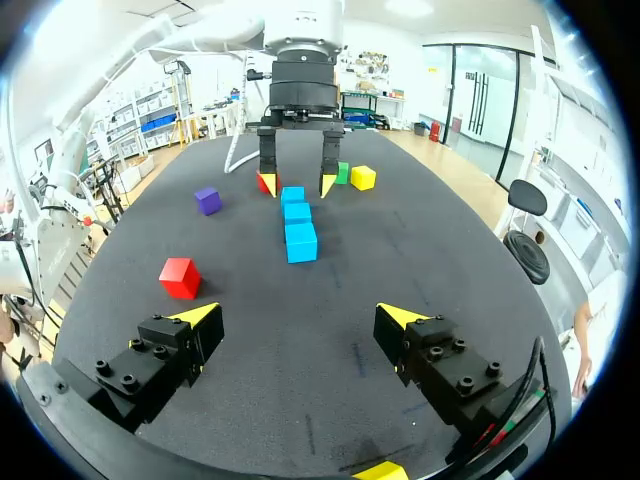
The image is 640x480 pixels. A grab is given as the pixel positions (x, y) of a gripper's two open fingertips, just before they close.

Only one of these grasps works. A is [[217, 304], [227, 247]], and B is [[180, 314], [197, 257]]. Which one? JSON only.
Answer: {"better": "B", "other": "misses"}

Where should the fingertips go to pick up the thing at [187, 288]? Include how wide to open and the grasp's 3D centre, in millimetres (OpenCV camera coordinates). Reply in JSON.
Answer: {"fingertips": [[159, 301], [209, 264]], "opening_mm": 71, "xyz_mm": [-127, 53, 190]}

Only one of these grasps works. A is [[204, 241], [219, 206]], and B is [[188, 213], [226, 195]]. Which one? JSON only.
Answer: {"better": "B", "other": "finger_hits_object"}

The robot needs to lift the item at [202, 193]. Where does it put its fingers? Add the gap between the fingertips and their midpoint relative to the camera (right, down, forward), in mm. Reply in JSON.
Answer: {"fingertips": [[192, 216], [224, 195]], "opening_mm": 65, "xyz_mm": [-150, -42, 301]}

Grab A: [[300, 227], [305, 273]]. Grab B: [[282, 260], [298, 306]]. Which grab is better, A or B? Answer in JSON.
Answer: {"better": "A", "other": "finger_hits_object"}

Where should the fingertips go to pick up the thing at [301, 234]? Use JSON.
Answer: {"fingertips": [[277, 250], [324, 245]]}

